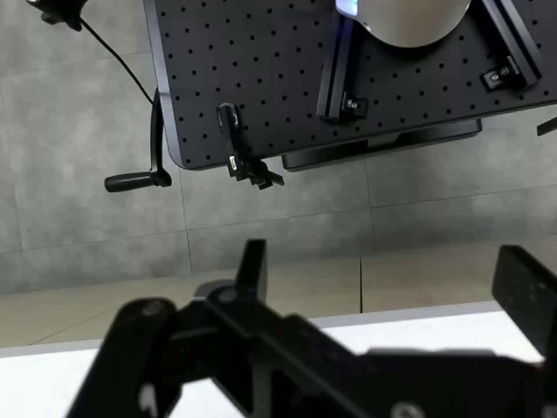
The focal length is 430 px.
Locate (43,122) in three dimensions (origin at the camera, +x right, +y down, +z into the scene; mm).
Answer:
(-809, -301, 1529)

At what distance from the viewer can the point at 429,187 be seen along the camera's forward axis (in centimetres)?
128.2

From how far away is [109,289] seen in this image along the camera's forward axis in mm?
1201

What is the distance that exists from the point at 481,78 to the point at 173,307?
54.9cm

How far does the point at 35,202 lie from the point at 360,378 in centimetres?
169.4

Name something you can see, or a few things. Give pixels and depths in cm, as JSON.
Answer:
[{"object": "black perforated platform", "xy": [278, 87], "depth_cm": 60.6}, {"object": "white table", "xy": [12, 384], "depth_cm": 53.7}]

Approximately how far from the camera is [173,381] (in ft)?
0.374

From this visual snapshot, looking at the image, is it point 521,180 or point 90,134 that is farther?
point 90,134

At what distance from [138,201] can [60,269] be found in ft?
1.217

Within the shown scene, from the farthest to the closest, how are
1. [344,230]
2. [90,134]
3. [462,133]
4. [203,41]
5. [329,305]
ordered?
[90,134]
[344,230]
[462,133]
[203,41]
[329,305]

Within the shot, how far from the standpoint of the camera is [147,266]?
146.0 centimetres

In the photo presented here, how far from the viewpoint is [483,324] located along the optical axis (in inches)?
16.72

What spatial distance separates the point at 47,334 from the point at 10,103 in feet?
3.984

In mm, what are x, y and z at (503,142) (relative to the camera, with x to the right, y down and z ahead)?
(677, -200, 1241)

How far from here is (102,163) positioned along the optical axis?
148.8cm

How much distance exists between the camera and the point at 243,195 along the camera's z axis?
54.96 inches

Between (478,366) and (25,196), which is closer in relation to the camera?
(478,366)

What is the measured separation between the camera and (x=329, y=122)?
0.592 meters
